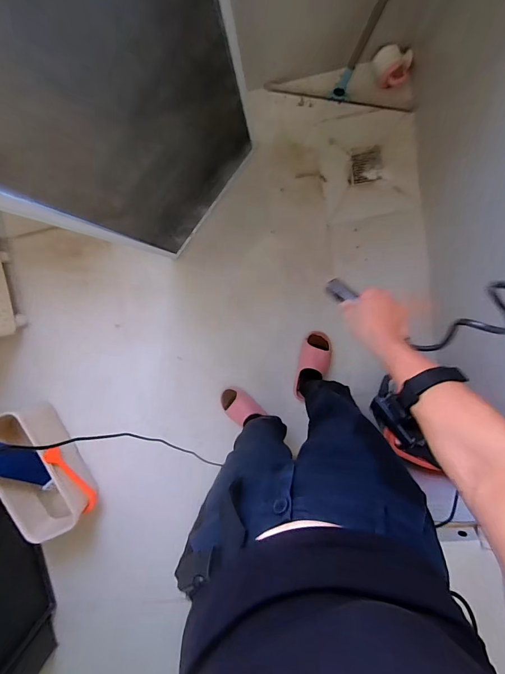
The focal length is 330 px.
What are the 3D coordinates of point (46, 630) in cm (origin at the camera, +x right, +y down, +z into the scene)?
(-86.3, 122.7, 139.4)

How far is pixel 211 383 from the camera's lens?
128.4cm

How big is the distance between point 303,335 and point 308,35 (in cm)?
92.7

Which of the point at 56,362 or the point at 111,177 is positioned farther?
the point at 56,362

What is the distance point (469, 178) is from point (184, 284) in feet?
3.15

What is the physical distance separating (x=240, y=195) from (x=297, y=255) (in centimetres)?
29.2

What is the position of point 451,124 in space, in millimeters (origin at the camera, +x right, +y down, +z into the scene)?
(585, -621, 976)

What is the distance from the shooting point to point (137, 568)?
4.363ft

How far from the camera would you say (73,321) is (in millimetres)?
1317

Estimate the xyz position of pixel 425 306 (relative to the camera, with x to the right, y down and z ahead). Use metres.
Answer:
(0.572, -0.100, 1.104)

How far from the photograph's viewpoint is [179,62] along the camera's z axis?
0.58m

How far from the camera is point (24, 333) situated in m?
1.32

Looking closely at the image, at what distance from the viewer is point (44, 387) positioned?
1303 millimetres

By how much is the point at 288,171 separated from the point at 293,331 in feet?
1.85

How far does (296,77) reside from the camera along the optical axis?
3.586 feet

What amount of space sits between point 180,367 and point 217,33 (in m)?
0.99

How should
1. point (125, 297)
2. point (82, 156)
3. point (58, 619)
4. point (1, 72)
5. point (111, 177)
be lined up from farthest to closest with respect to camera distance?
1. point (58, 619)
2. point (125, 297)
3. point (111, 177)
4. point (82, 156)
5. point (1, 72)

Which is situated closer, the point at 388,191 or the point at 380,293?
the point at 380,293

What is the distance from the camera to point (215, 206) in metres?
1.19

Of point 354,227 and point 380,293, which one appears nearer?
point 380,293

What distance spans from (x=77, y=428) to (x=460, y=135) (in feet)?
5.31

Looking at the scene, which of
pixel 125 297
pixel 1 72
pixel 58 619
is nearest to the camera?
pixel 1 72

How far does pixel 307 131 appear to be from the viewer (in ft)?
3.75
